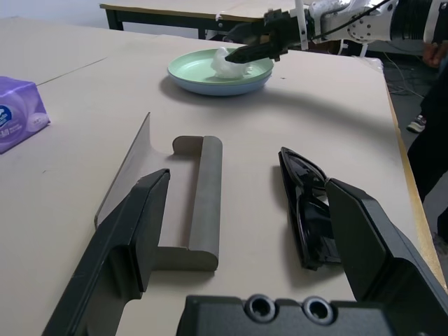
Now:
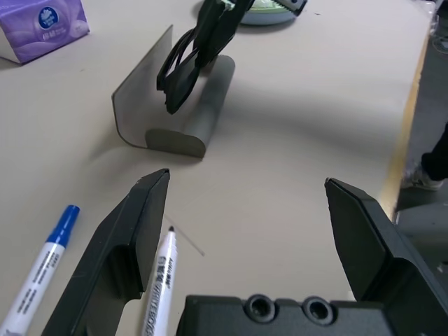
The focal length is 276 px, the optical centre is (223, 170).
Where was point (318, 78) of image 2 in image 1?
[308, 146]
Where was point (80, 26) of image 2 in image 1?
[39, 118]
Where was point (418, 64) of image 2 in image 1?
[393, 119]
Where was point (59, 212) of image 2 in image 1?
out of view
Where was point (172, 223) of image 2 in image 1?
out of view
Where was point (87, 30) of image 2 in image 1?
[47, 121]
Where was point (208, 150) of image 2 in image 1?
[218, 257]
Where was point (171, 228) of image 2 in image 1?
out of view
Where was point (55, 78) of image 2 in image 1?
[11, 186]
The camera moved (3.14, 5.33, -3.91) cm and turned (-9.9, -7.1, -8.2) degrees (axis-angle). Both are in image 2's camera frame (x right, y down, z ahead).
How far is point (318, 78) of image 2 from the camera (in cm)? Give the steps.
Same point in image 1: (308, 146)
Lens distortion: small
Without the rotation = (308, 146) rotated by (9.9, 7.1, 8.2) degrees = (356, 111)
Parallax in x = 356 - 318 = 38 px
Pixels from centre = 356 - 223 = 133 px
Depth = (focal length × move right - pixels from centre × move ahead) / parallax = (276 × 3.14 - 133 × (-3.91)) / 38 = (866.64 - (-520.03)) / 38 = 1386.67 / 38 = 36.5 cm
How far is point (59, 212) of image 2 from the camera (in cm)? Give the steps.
Same point in image 1: out of view, so can't triangulate
Estimated depth ≈ 22.2 cm
